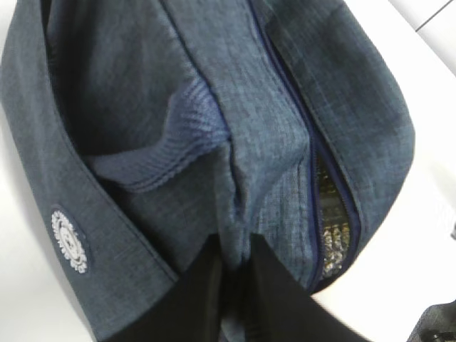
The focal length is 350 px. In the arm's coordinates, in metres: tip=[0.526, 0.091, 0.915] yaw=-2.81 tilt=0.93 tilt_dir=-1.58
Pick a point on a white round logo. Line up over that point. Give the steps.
White round logo: pixel (65, 234)
Spot straight below the gripper: (141, 304)
Gap right in the image: about -0.055 m
Gap up in the image: about 0.021 m
Image right, in the arm's axes = (cos(yaw), sin(yaw)) = (cos(-2.81), sin(-2.81)) = (-0.946, -0.326)
Image up, in the arm's axes = (-sin(yaw), cos(yaw)) = (0.326, -0.946)
Move = gap right * image right + gap up * image up = -0.055 * (-0.946, -0.326) + 0.021 * (0.326, -0.946) = (0.059, -0.002) m
Goal = tip + move = (0.526, 0.091) + (0.059, -0.002) = (0.585, 0.089) m
Length of the move = sqrt(0.059^2 + (-0.002)^2) = 0.059 m
Already lined up (within 0.02 m)? 0.059 >= 0.02, so no
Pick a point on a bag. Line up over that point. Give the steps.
Bag: pixel (176, 122)
Spot straight below the gripper: (141, 304)
Gap right in the image: about -0.033 m, ignoring height (the point only appears right of the landing spot because of the viewpoint)
Gap up in the image: about 0.028 m
Image right, in the arm's axes = (cos(yaw), sin(yaw)) = (cos(-2.81), sin(-2.81)) = (-0.946, -0.326)
Image up, in the arm's axes = (-sin(yaw), cos(yaw)) = (0.326, -0.946)
Move = gap right * image right + gap up * image up = -0.033 * (-0.946, -0.326) + 0.028 * (0.326, -0.946) = (0.040, -0.016) m
Goal = tip + move = (0.526, 0.091) + (0.040, -0.016) = (0.566, 0.075) m
Length of the move = sqrt(0.040^2 + (-0.016)^2) = 0.043 m
Already lined up (within 0.02 m)? 0.043 >= 0.02, so no
